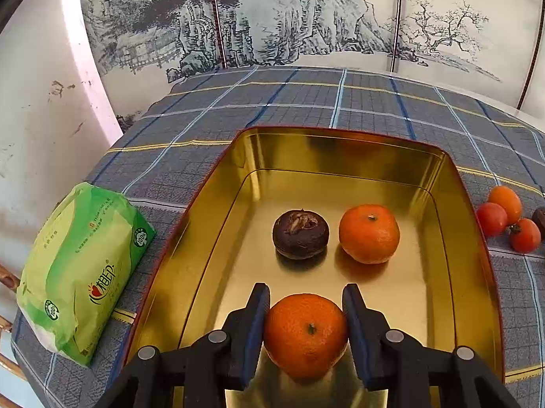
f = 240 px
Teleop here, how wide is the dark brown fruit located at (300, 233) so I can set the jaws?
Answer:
Looks like 3.7 cm.
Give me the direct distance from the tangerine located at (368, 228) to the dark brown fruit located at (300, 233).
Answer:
4.3 cm
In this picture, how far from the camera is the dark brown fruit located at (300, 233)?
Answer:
Roughly 15.5 cm from the viewpoint.
